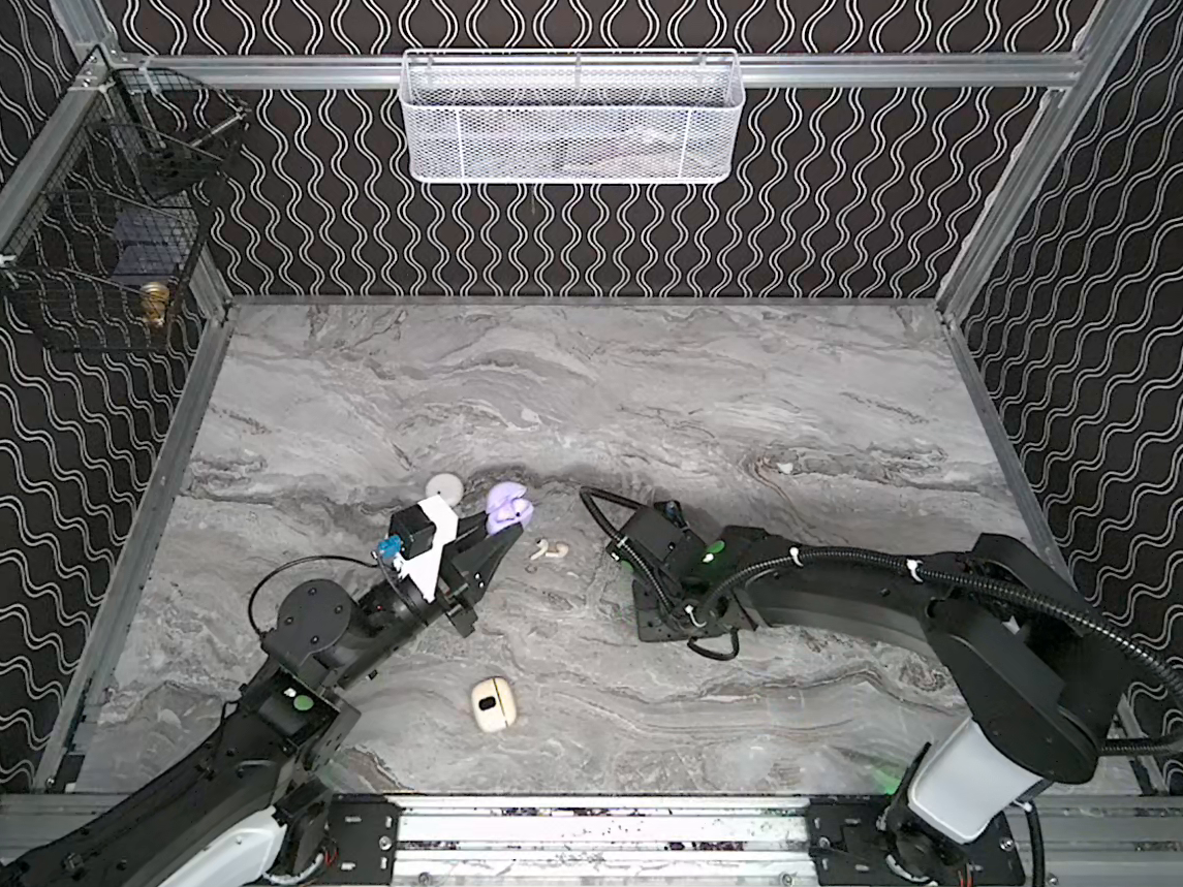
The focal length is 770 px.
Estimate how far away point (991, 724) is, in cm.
48.2
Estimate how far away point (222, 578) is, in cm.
93.9
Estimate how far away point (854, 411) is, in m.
1.098
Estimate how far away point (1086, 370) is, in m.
0.956
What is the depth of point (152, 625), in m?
0.900
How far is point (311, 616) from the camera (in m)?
0.587
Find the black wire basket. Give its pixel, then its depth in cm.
(111, 223), 94.6 cm
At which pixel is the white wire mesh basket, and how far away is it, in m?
(545, 118), 1.039 m
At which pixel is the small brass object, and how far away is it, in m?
(152, 293), 0.832 m
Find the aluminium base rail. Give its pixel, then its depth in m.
(452, 848), 0.770 m
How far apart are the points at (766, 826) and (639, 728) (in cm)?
15.2
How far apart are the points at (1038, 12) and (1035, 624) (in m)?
0.770
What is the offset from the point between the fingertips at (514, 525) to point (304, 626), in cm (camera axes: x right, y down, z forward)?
-15.3, 5.1, -13.8
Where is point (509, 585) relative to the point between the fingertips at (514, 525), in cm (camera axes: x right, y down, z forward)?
-1.4, 11.2, 20.8
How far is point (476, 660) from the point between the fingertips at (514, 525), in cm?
24.2
